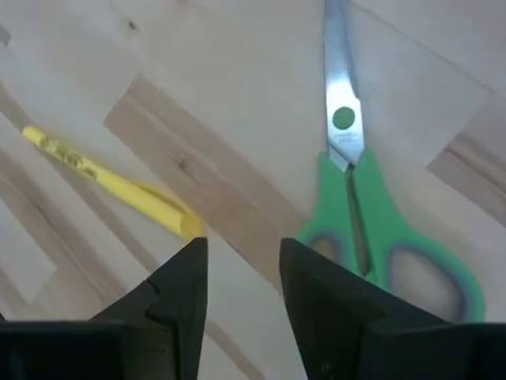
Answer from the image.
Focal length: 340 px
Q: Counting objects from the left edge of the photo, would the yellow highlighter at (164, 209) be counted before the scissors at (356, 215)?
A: Yes.
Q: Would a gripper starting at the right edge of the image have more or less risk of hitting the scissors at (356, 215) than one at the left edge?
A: More.
